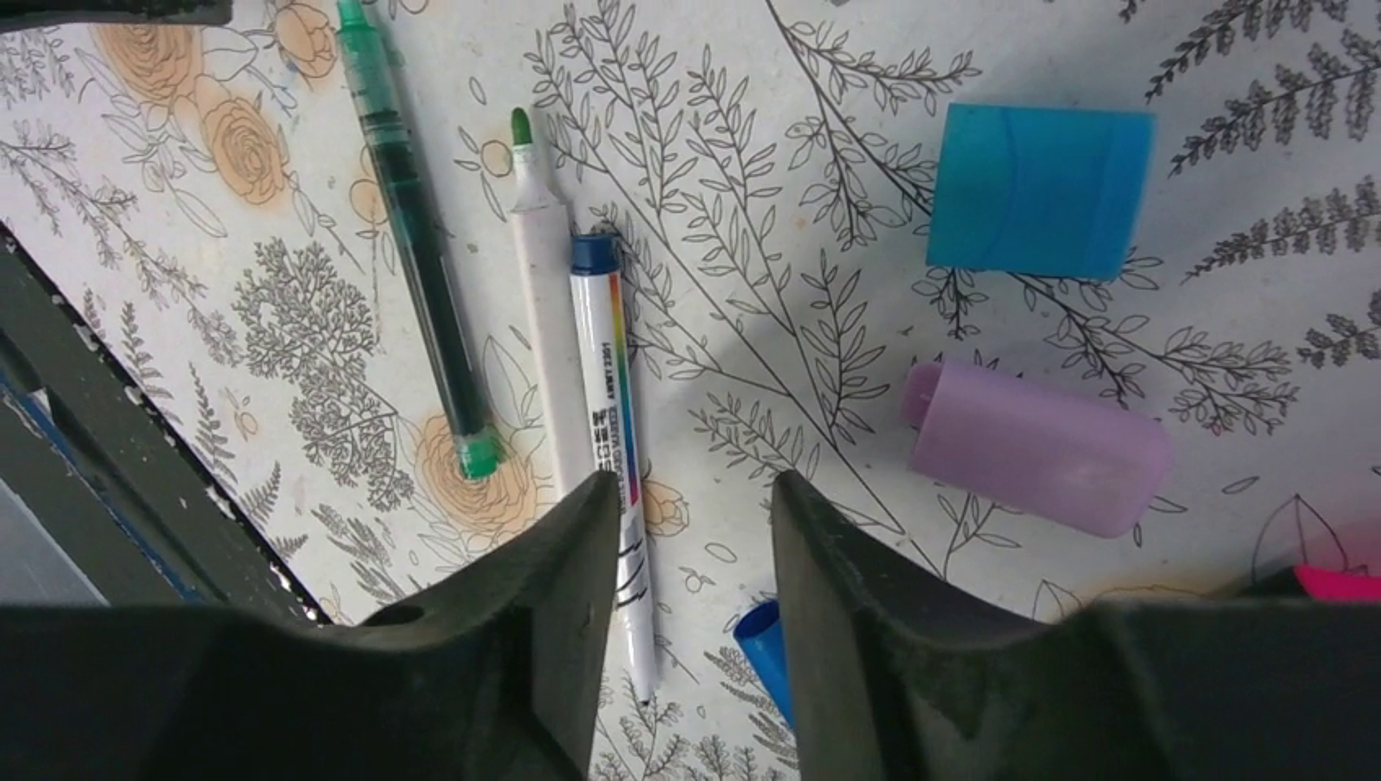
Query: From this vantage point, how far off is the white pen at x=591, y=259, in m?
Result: The white pen at x=591, y=259 sits about 0.150 m away.
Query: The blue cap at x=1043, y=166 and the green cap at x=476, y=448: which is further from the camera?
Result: The green cap is the farther one.
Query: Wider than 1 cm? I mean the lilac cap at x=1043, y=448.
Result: yes
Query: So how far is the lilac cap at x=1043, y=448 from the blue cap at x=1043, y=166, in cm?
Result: It's about 4.7 cm.
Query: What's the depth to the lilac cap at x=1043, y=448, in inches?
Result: Roughly 4.8 in from the viewpoint.
